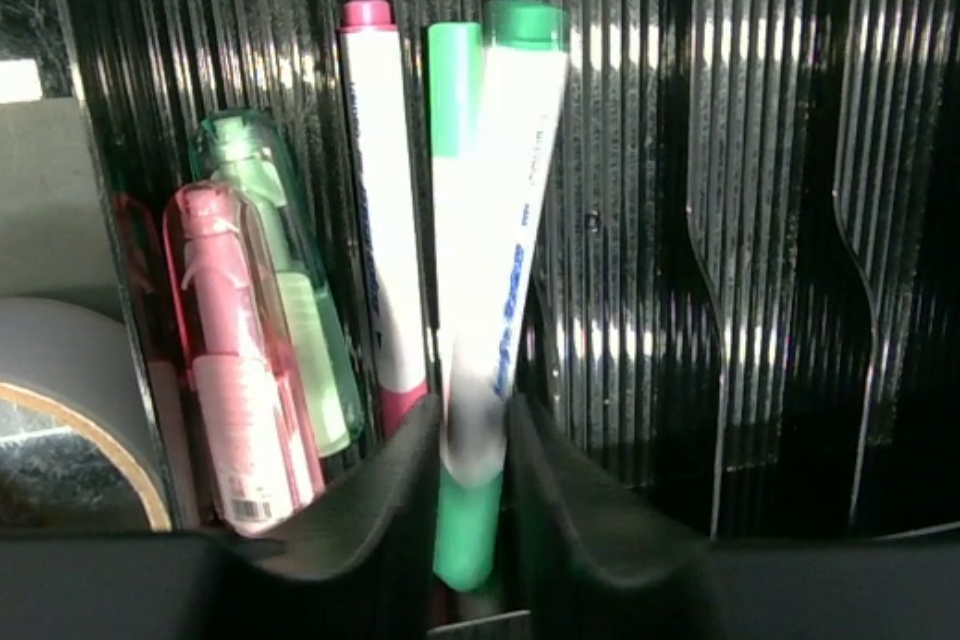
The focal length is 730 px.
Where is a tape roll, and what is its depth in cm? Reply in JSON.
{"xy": [19, 448], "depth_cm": 18.0}
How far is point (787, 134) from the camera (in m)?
0.194
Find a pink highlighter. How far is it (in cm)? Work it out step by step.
Pixel: (245, 380)
Edges: (189, 367), (290, 344)
Size in pixels = √((290 − 189)² + (367 − 344)²) = 104 px
Physical size ≈ 2.2 cm
Depth = focal length × physical size / size in pixels = 730 × 2.2 / 104 = 15.4 cm
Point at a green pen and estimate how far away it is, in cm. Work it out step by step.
Pixel: (237, 152)
Edges: (219, 113), (360, 429)
Size in pixels = √((360 − 219)² + (429 − 113)²) = 346 px
Physical size ≈ 8.2 cm
Depth = focal length × physical size / size in pixels = 730 × 8.2 / 346 = 17.3 cm
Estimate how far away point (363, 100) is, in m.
0.157
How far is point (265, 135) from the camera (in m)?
0.160
